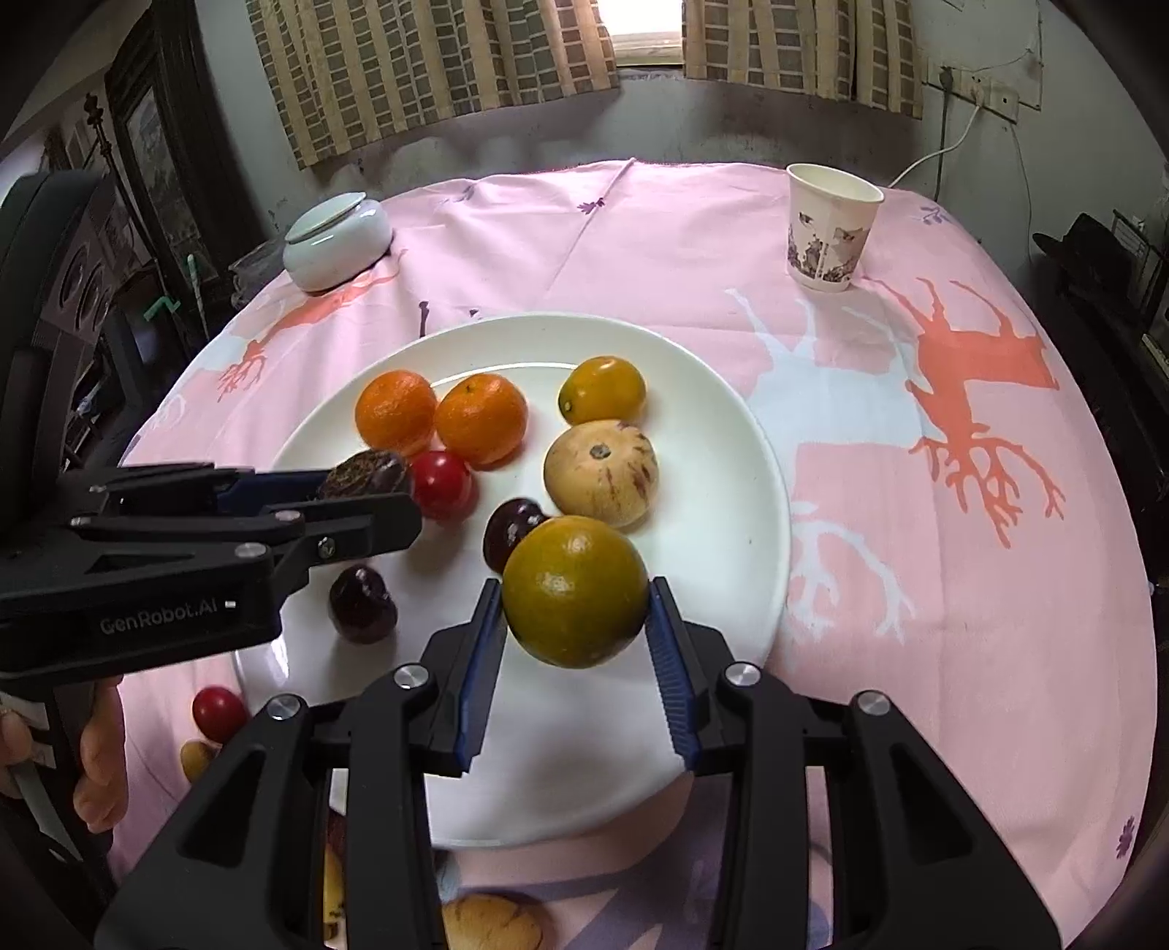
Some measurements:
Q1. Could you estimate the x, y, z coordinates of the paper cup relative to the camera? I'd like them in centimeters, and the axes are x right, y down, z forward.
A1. (16.8, -16.8, 23.2)

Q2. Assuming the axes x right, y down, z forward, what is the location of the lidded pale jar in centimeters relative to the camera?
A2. (-26.5, -25.9, 39.0)

